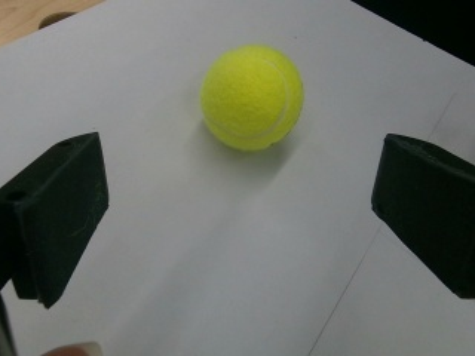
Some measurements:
[request] If I'm looking through this camera, how far away is the tennis ball in cm? Leave out the unit.
[reply] 17.9
[request] teleop here, will the tennis ball fit between the pads at 4.3 centimeters open? (Y/N)
[reply] N
